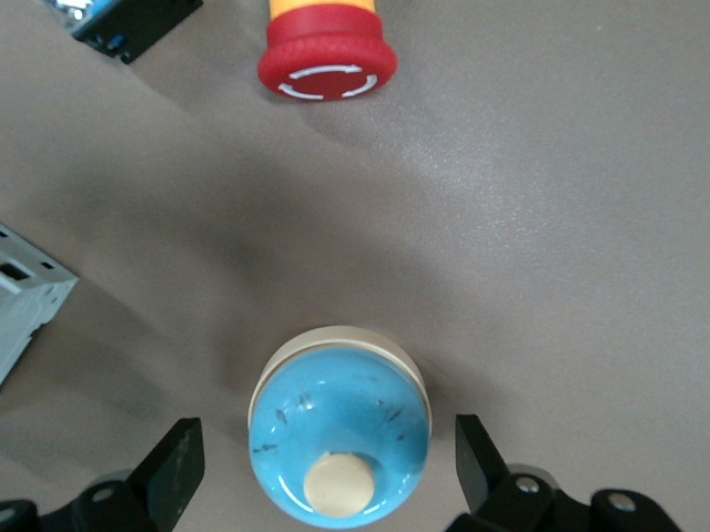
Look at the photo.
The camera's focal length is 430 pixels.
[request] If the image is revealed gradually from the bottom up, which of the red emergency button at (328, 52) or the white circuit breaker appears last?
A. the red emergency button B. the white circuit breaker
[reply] A. the red emergency button
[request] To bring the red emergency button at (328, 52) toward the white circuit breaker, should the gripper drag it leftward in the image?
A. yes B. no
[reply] A. yes
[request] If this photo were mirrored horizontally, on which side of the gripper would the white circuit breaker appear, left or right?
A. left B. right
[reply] B. right
